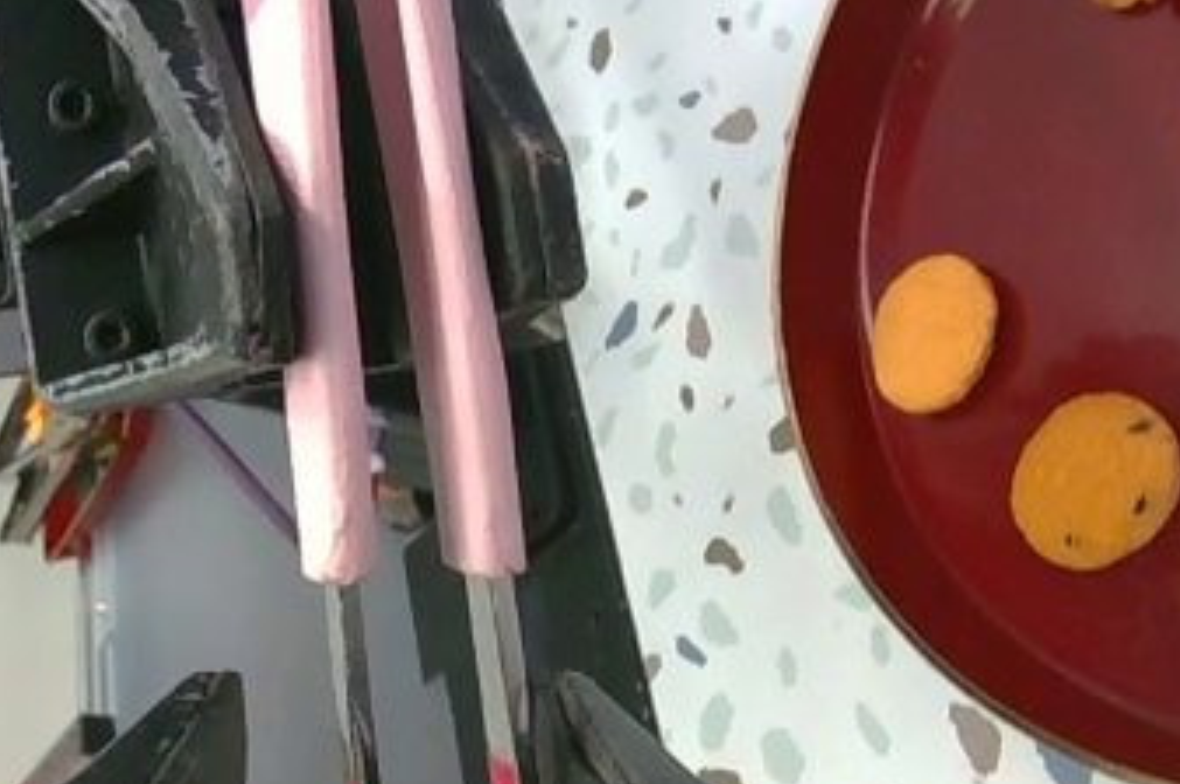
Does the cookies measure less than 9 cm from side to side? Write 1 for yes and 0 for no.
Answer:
1
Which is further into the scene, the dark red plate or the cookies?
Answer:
The dark red plate sits farther back.
